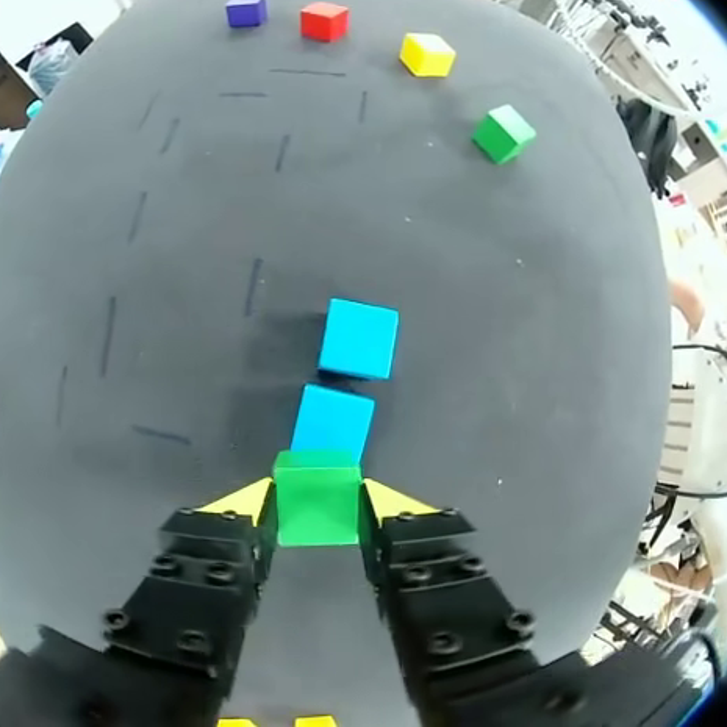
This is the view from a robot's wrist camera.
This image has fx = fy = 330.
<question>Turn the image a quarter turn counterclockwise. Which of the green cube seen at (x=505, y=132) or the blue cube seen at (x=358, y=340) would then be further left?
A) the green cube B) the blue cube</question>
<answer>A) the green cube</answer>
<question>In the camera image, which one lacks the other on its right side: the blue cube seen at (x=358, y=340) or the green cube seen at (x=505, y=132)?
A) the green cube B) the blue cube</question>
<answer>A) the green cube</answer>
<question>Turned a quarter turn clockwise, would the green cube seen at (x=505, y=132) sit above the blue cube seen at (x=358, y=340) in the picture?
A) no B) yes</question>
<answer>A) no</answer>
